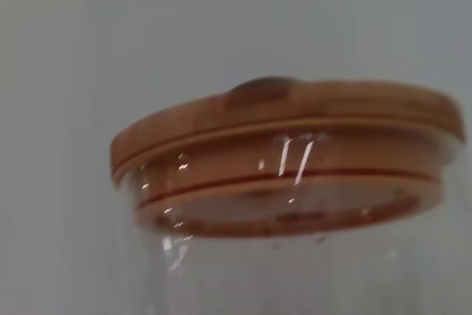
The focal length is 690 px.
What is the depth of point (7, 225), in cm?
59.9
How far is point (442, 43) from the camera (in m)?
0.369
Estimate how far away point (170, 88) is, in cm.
47.4
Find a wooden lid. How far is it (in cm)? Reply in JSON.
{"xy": [286, 134], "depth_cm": 24.3}
